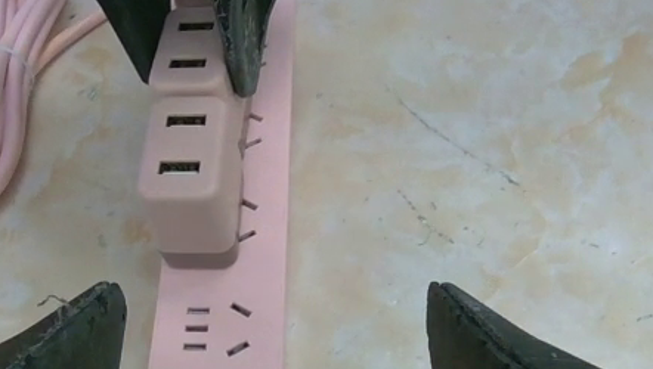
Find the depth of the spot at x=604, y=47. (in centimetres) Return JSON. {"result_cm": 31.1}
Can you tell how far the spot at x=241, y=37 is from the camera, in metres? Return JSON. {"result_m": 0.200}
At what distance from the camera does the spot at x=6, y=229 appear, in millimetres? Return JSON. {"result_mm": 265}
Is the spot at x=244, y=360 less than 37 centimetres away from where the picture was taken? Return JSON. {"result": true}
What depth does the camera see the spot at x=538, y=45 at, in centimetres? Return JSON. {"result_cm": 31.4}
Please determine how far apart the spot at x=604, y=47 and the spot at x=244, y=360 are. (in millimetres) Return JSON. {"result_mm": 225}
